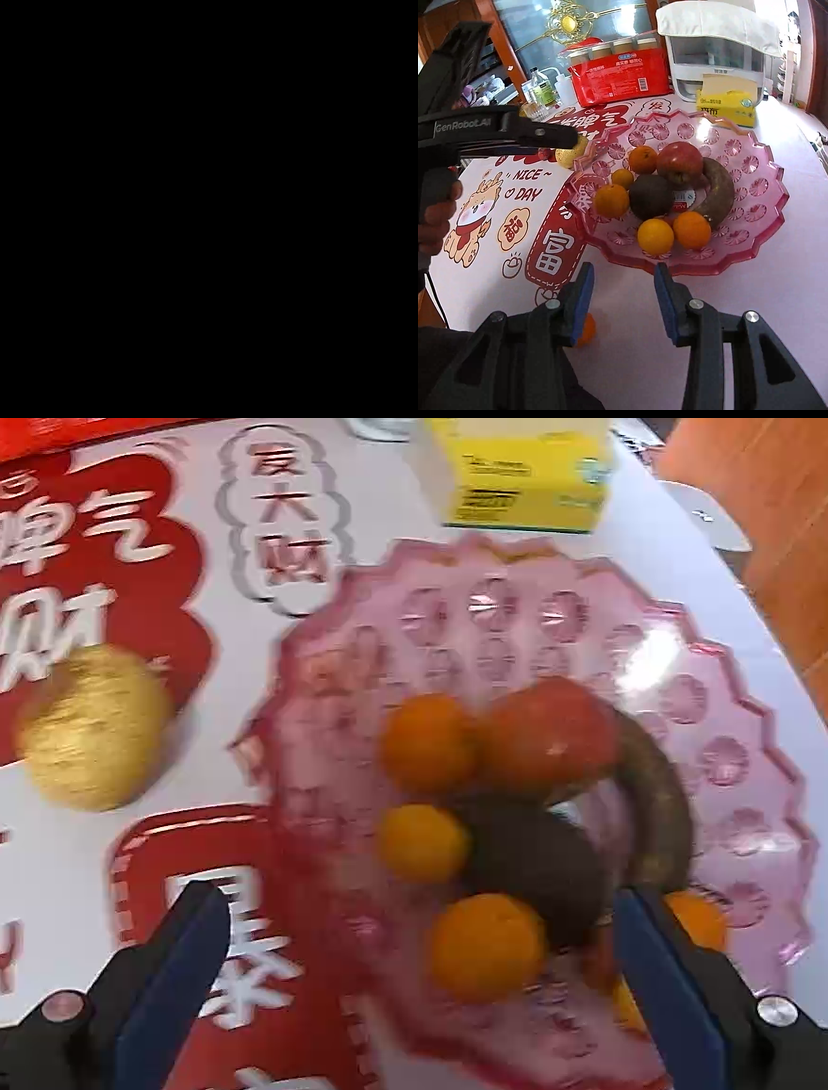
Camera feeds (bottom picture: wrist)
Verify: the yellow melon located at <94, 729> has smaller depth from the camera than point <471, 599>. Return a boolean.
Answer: True
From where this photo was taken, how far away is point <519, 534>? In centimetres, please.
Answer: 41.4 centimetres
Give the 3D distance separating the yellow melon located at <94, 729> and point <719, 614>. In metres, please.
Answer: 0.467 metres
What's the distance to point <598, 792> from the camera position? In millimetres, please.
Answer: 309 millimetres
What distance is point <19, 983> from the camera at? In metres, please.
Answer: 0.192 metres
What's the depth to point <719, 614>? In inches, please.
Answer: 17.3 inches
